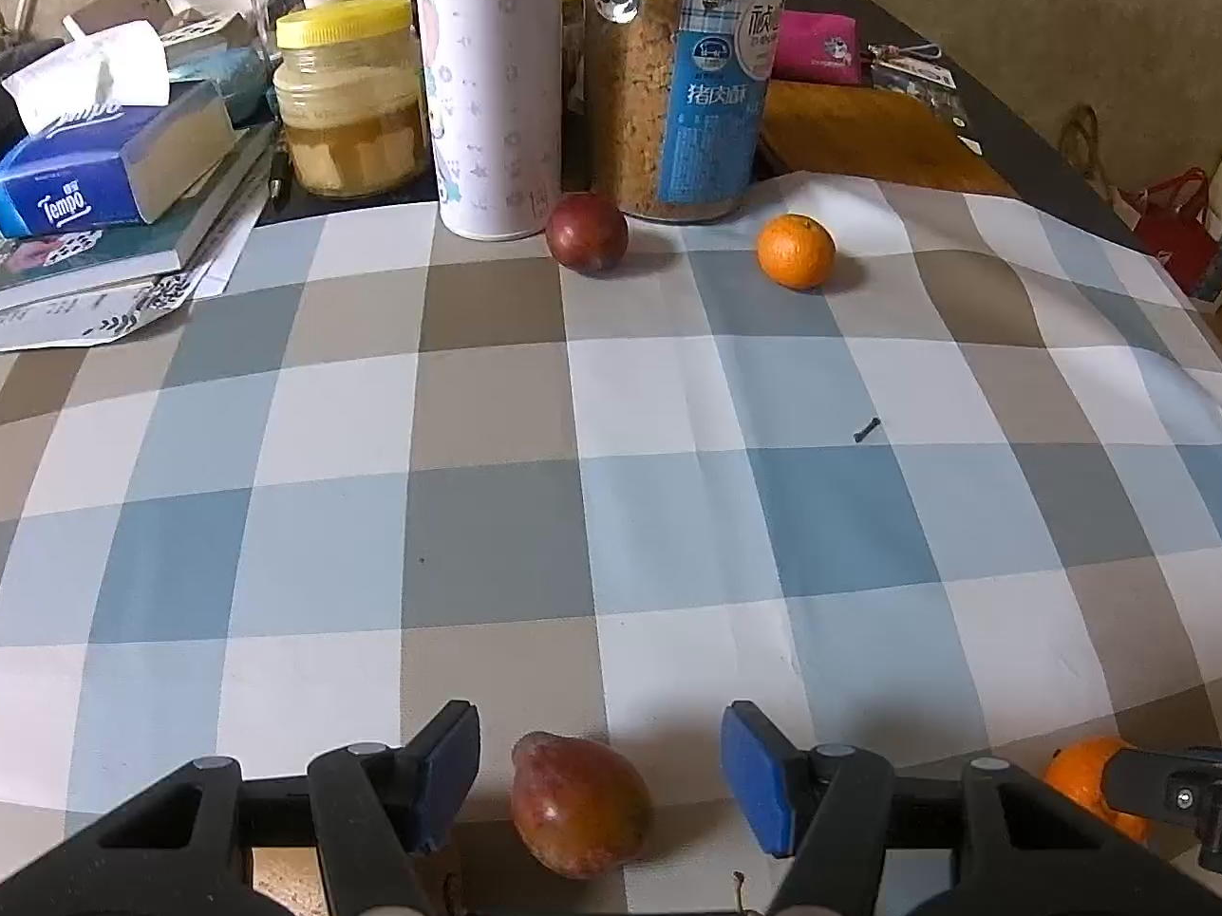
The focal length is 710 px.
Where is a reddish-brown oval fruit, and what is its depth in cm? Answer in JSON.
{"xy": [581, 816], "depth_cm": 17.0}
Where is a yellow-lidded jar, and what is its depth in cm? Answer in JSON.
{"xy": [351, 104], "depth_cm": 30.2}
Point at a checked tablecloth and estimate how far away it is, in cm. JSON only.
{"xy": [503, 522], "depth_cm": 24.7}
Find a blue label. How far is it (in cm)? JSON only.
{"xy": [684, 95], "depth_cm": 27.6}
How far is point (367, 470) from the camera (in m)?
0.258
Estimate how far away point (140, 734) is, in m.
0.199
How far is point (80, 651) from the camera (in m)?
0.212
